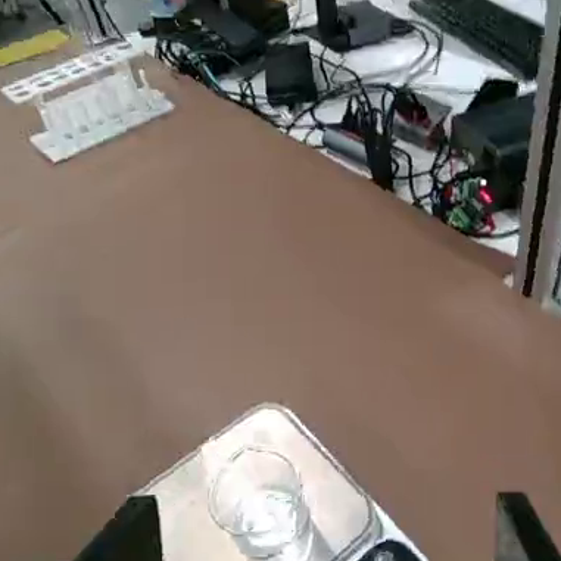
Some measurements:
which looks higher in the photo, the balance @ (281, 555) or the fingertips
the fingertips
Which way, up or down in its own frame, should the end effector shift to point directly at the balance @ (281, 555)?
down
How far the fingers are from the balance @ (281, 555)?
27.1 centimetres
